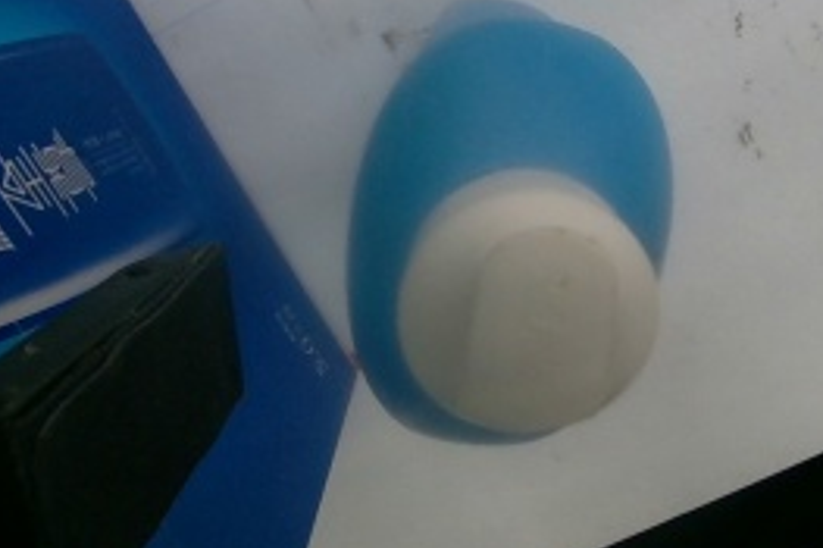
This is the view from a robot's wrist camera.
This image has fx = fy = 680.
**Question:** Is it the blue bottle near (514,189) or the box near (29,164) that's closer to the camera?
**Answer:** blue bottle

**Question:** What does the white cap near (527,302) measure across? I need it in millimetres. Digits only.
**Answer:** 31

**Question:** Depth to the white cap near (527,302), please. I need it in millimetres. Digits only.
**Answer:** 74

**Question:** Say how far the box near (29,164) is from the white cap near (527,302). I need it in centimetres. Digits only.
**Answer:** 13.7

